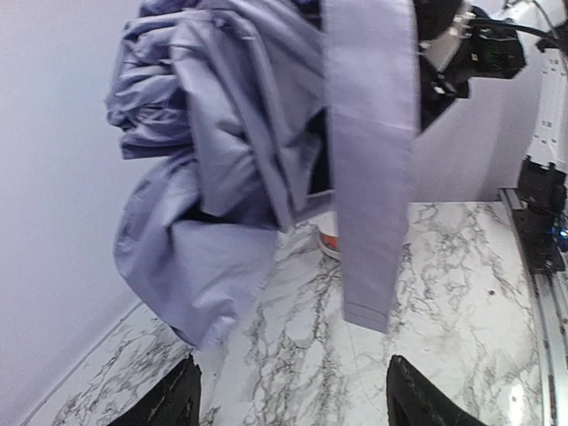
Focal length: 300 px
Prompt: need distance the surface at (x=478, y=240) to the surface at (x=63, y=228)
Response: 790 mm.

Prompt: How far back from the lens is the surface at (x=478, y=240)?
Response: 476 mm.

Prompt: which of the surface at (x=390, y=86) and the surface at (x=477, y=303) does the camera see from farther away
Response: The surface at (x=477, y=303).

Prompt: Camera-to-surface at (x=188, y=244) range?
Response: 115 mm.

